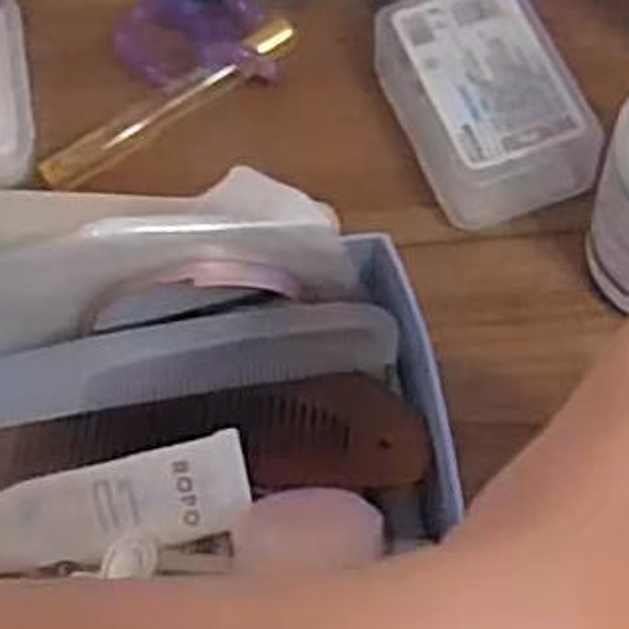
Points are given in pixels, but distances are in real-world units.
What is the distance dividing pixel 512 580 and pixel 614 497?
0.81 inches

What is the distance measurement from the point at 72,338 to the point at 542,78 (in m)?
0.198

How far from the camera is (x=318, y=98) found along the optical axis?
0.463 meters

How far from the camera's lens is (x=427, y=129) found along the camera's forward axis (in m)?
0.429

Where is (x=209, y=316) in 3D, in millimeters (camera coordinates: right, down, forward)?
(-33, 1, 362)

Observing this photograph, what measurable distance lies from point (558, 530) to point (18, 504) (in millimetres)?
212

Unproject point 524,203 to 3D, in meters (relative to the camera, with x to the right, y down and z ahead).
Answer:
(0.082, -0.043, 0.432)

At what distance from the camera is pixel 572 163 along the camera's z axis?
43.3 centimetres

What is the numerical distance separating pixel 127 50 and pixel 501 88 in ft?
0.500

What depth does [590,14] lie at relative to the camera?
485 mm

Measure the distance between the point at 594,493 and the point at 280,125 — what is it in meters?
0.317

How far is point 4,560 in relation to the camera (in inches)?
12.85

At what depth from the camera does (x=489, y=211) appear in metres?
0.428

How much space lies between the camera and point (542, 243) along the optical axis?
0.431 m

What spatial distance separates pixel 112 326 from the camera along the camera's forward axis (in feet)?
1.167

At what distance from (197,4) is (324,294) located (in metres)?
0.170

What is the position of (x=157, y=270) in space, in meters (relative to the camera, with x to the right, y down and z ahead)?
(-0.046, -0.013, 0.341)

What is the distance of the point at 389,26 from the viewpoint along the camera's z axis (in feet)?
1.434
